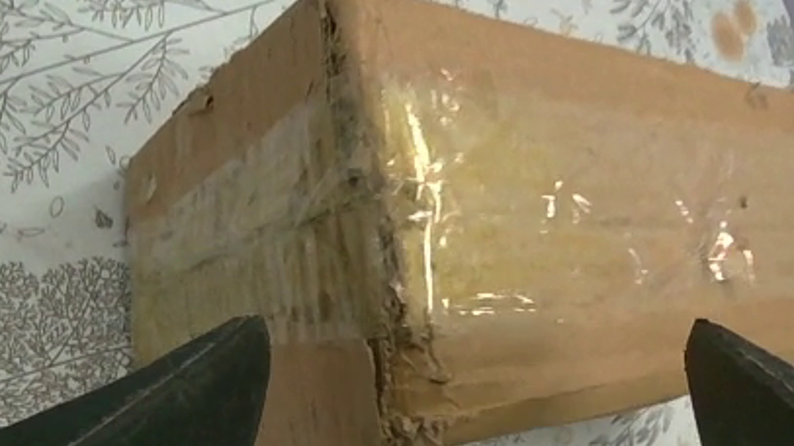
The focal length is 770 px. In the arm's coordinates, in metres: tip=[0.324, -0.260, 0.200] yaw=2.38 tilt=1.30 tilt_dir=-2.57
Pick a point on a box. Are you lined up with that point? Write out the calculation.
Box: pixel (482, 220)
Spot straight below the gripper: (467, 341)
Error right in the image ~ 0.002 m
Error up in the image ~ 0.027 m
Image right, in the arm's axes = (cos(yaw), sin(yaw)) = (cos(2.38), sin(2.38)) = (-0.724, 0.690)
Image up, in the arm's axes = (-sin(yaw), cos(yaw)) = (-0.690, -0.724)
Move = error right * image right + error up * image up = 0.002 * (-0.724, 0.690) + 0.027 * (-0.690, -0.724) = (-0.020, -0.018) m
New position = tip + move = (0.324, -0.260) + (-0.020, -0.018) = (0.304, -0.278) m
Distance to move = sqrt((-0.020)**2 + (-0.018)**2) = 0.027 m
Lined up (within 0.02 m)? 0.027 >= 0.02, so no
